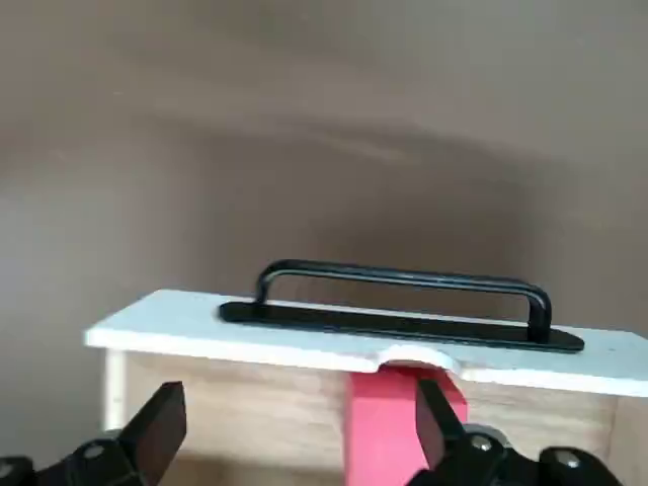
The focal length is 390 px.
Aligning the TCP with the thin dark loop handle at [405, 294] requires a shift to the right.
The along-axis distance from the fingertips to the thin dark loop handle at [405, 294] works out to 212 millimeters.
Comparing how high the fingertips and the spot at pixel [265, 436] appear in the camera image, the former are higher.
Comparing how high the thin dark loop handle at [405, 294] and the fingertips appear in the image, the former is higher.
